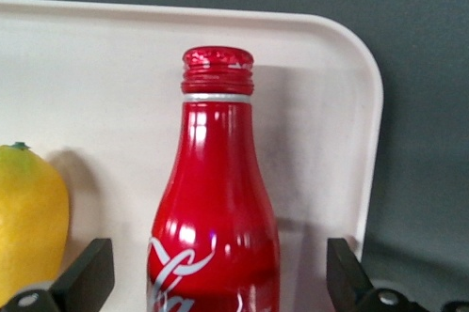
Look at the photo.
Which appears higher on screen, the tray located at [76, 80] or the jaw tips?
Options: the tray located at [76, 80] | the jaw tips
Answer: the tray located at [76, 80]
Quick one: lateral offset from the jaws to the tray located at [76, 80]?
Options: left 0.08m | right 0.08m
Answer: left 0.08m
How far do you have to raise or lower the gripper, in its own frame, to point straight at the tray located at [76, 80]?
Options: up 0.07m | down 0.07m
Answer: up 0.07m
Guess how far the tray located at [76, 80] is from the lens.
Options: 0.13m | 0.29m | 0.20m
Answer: 0.20m
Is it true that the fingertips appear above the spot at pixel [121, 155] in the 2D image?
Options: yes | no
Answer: no
